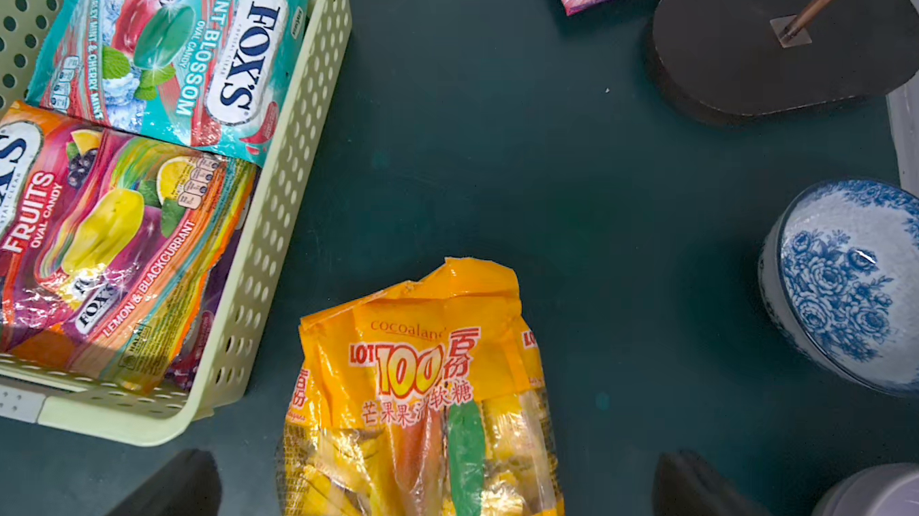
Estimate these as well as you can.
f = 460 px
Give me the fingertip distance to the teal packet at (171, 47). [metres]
Looks like 0.318 m.
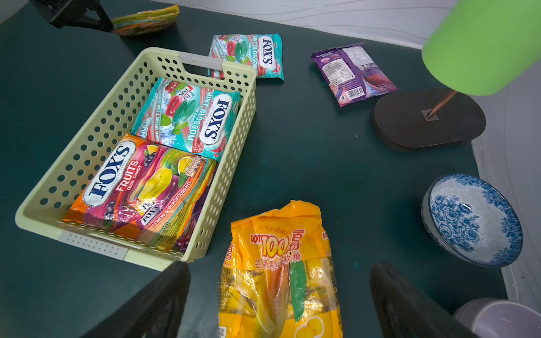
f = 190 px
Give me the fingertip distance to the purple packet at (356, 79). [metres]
Looks like 0.429 m.
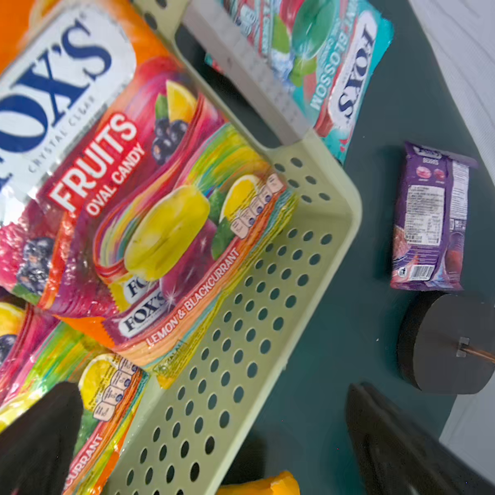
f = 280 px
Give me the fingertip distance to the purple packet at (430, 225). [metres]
Looks like 0.346 m.
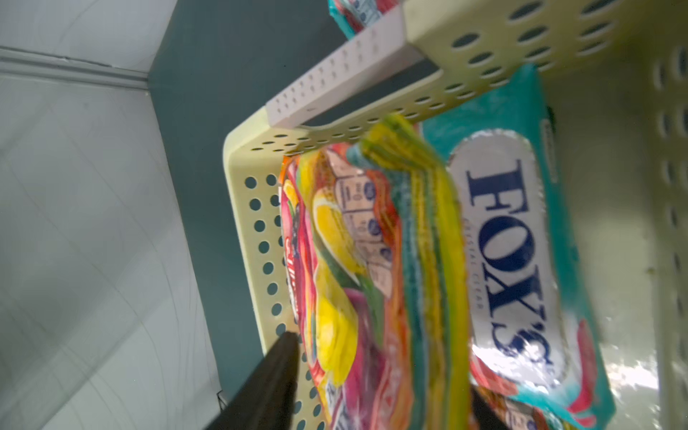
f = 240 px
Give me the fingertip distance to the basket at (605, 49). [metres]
Looks like 0.144 m.
